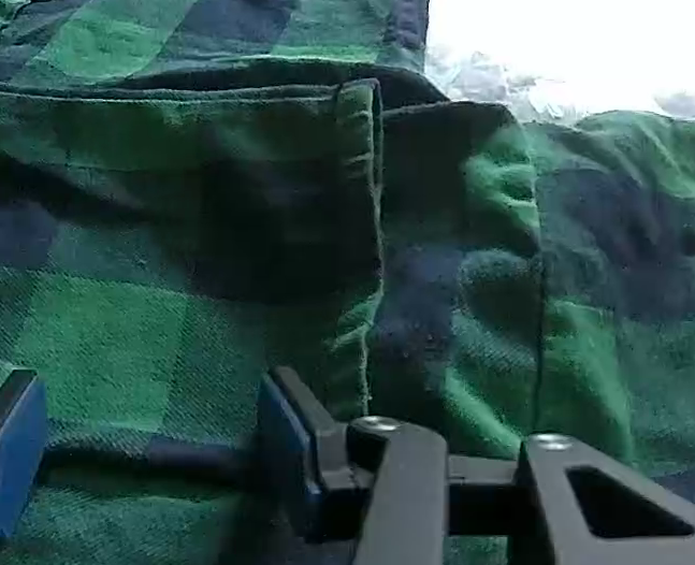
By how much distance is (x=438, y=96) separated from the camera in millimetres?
226

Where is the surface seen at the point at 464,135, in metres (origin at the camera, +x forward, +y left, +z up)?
(0.213, -0.032, 0.038)

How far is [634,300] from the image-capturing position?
0.631 feet

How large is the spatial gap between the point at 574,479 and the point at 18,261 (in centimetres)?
15.4

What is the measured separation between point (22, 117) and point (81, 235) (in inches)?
2.00

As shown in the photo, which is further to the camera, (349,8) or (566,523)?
(349,8)

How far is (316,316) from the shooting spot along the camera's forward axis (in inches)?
7.11

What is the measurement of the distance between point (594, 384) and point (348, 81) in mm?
118

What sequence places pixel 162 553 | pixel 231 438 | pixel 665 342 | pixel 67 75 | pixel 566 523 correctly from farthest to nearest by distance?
pixel 67 75 > pixel 665 342 > pixel 231 438 > pixel 162 553 > pixel 566 523

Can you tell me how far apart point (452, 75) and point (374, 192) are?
0.324ft

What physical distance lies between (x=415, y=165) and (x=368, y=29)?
3.63 inches

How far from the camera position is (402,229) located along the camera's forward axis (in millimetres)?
197

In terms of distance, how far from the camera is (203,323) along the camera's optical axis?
0.185 meters

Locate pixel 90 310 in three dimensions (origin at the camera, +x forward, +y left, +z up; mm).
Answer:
(184, 61, -7)

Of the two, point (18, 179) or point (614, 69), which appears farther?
point (614, 69)

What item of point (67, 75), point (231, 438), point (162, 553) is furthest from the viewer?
point (67, 75)

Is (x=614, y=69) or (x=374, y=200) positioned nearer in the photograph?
(x=374, y=200)

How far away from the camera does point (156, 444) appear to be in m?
0.158

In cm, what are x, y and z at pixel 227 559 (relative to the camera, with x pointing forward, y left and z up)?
(14.1, 2.0, -5.1)

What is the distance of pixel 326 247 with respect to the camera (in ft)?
0.622

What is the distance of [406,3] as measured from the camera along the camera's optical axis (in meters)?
0.287

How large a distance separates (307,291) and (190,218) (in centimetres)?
4.1

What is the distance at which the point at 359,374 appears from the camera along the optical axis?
0.162 meters
